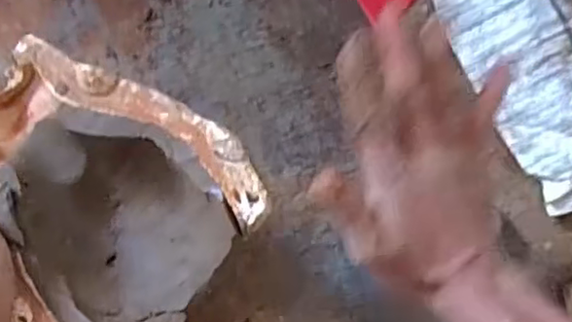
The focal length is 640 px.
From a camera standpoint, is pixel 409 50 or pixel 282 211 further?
pixel 282 211

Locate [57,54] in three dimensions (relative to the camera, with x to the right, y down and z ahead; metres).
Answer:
(-0.162, -0.077, 0.442)

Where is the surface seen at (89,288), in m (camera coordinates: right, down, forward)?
(-0.145, 0.094, 0.451)

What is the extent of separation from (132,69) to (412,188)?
23.7cm

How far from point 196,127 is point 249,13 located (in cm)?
14.6

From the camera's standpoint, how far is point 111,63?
51.2 cm

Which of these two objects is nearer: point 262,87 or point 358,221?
point 358,221

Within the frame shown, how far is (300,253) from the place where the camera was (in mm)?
510

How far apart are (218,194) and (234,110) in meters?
0.121

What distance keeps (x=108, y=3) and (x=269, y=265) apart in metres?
0.250

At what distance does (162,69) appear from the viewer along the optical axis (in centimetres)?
51.9

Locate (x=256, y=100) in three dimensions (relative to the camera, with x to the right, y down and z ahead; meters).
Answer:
(-0.026, -0.047, 0.526)

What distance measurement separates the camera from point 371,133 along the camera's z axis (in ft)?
1.390

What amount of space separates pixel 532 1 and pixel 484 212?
194 mm

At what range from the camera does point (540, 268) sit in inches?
20.62

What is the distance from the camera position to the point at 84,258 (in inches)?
17.87

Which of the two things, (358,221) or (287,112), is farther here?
(287,112)

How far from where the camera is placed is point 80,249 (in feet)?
1.492

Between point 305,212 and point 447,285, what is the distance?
126 millimetres

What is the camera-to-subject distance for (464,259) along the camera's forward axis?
43.0 cm

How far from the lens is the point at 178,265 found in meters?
0.455
